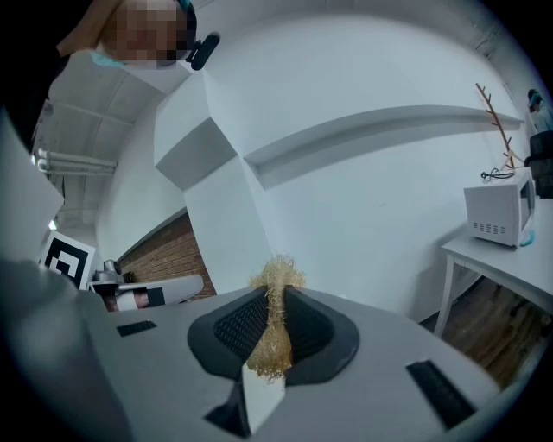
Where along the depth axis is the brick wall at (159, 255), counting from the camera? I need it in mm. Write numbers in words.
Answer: One thousand thirty-five millimetres.
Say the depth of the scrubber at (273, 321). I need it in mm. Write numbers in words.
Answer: Ninety-six millimetres.
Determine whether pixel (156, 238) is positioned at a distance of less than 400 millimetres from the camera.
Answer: Nope.
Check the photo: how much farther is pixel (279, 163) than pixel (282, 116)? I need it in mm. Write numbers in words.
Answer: One hundred seventy millimetres.
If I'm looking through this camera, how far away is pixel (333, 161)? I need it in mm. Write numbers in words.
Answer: Five hundred ninety-three millimetres.
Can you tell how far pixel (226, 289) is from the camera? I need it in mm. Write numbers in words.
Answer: Six hundred eleven millimetres.
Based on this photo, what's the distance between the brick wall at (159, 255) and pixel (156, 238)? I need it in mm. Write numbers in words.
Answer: One hundred seventy millimetres.
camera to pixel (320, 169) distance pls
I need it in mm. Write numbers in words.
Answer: Six hundred twelve millimetres.
